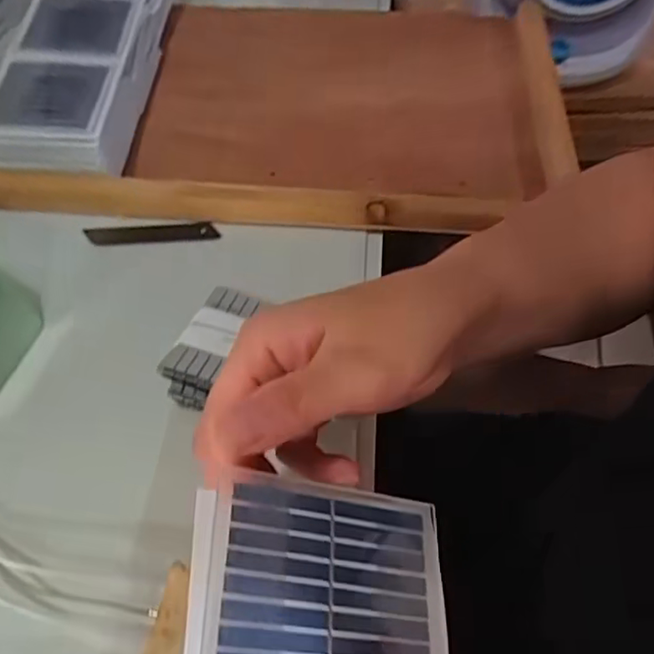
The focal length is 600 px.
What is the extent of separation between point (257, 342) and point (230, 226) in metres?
0.268

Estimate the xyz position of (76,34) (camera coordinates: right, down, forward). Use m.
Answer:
(-0.226, -0.253, 0.558)

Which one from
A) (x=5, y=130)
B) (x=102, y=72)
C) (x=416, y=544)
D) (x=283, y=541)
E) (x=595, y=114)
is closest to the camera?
(x=283, y=541)

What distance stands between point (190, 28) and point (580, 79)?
0.566 meters

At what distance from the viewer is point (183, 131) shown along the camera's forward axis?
527mm

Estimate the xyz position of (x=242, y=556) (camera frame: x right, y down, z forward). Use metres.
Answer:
(-0.030, 0.079, 0.192)

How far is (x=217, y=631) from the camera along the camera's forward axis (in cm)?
17.6

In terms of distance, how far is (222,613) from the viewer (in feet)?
0.589

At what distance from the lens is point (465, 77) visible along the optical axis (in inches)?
24.18

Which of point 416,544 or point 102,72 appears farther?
point 102,72

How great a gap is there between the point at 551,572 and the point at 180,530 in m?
0.200

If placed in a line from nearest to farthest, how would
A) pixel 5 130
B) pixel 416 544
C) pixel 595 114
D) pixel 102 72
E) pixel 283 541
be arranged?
pixel 283 541, pixel 416 544, pixel 5 130, pixel 102 72, pixel 595 114

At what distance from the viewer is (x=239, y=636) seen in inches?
7.00

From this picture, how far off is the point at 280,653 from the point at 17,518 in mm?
219

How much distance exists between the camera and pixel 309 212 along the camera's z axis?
47.1cm

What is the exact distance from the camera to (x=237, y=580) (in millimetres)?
187

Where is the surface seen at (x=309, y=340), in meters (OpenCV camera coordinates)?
(-0.008, 0.007, 0.228)

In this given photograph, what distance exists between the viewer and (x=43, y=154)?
1.477ft

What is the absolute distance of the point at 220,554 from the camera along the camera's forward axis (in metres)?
0.190

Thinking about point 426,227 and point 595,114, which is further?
point 595,114

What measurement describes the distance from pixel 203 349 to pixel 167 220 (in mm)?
149
